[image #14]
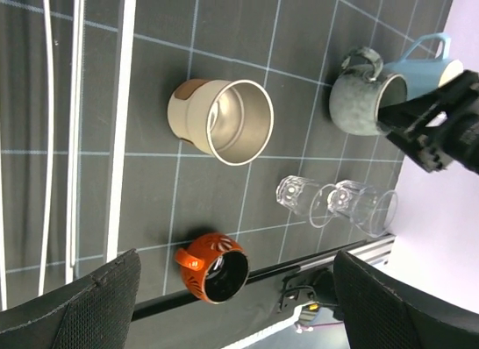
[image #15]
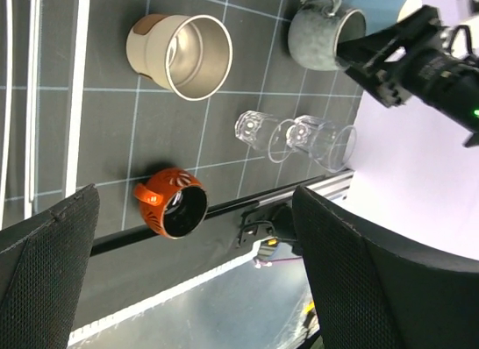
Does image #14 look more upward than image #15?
yes
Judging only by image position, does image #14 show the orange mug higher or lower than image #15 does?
lower
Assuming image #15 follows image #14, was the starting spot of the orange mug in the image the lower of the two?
yes
